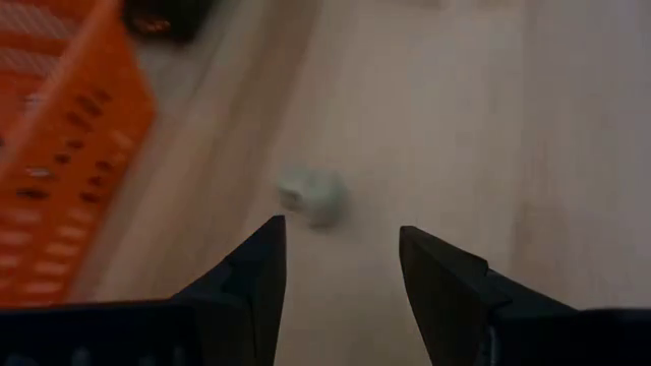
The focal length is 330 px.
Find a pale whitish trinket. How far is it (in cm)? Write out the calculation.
Position in the image: (314, 195)
Edges: (279, 198), (347, 198)
Apparent size = 347 - 279 = 68 px
Actual size ≈ 3.0 cm
Depth = focal length * actual size / apparent size = 330 * 3.0 / 68 = 14.6 cm
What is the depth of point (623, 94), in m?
0.161
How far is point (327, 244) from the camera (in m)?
0.138
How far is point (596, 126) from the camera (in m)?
0.155
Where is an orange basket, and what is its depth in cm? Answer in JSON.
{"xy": [56, 142], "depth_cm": 10.7}
